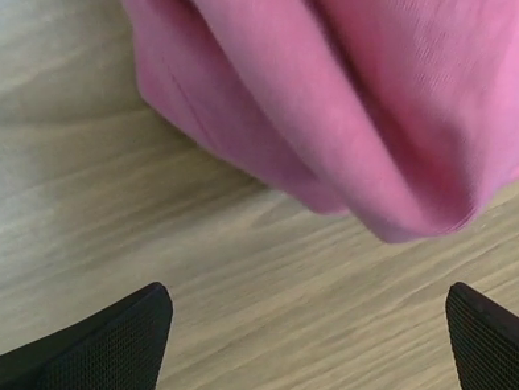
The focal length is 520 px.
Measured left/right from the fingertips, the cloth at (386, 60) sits 19 mm right.
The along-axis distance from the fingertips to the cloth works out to 16 mm.
